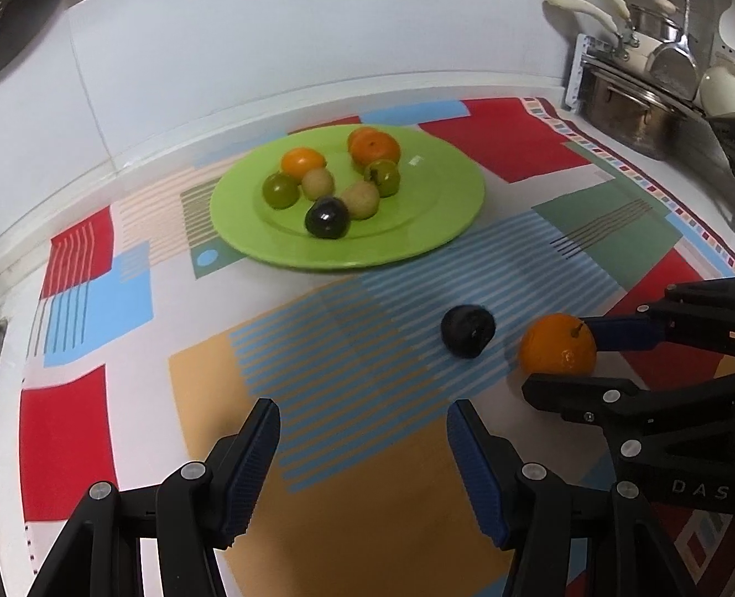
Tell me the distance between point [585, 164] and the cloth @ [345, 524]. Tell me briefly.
About 43.6 centimetres.
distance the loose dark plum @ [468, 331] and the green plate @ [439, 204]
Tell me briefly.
It comes to 12.0 centimetres.
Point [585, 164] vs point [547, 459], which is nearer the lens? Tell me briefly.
Looks like point [547, 459].
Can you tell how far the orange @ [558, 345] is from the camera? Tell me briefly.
Estimated at 13.1 centimetres.
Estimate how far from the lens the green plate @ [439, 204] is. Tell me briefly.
About 24.0 centimetres from the camera.
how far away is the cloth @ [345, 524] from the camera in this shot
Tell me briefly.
Roughly 11.8 centimetres from the viewpoint.
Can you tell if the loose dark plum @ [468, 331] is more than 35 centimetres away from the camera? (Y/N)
N
